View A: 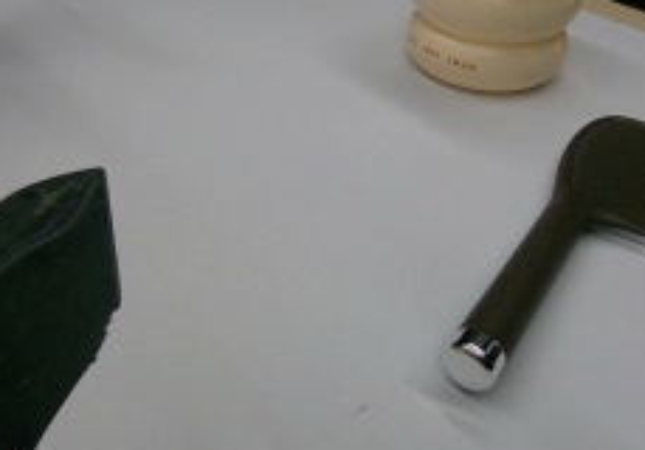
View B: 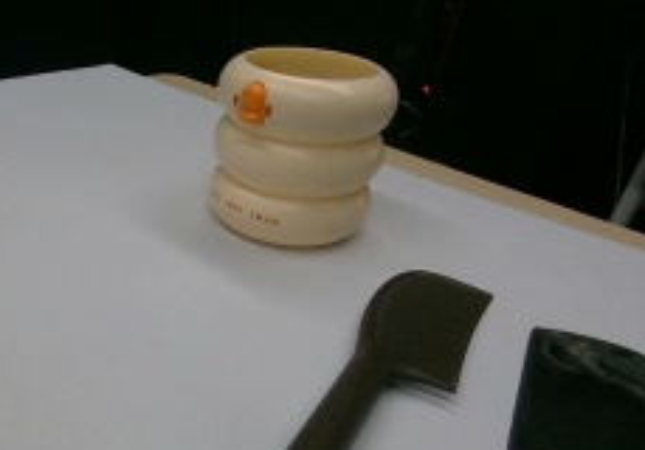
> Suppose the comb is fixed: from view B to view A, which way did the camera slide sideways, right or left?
left
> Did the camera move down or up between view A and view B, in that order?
up
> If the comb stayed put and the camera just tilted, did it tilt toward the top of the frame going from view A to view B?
yes
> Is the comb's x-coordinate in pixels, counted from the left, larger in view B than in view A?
no
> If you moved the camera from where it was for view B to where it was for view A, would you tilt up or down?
down
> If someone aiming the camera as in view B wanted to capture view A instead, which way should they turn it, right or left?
left
